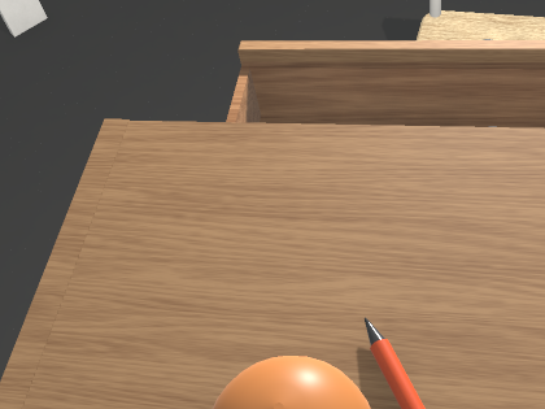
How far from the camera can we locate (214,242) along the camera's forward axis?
400mm

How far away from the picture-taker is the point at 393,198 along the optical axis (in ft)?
1.31

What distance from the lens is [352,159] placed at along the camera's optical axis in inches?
16.57

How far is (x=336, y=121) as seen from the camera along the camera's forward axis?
2.254 ft

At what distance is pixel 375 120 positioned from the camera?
681 millimetres

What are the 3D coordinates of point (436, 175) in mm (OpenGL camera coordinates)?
(87, 15, -404)

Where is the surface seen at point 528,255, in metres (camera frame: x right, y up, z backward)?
(0.124, -0.024, -0.365)

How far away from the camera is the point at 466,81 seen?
24.89 inches

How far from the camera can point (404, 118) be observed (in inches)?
26.63

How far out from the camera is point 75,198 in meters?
0.43

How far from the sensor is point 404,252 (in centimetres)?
37.8

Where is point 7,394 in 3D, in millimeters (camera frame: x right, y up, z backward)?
(-126, -90, -363)
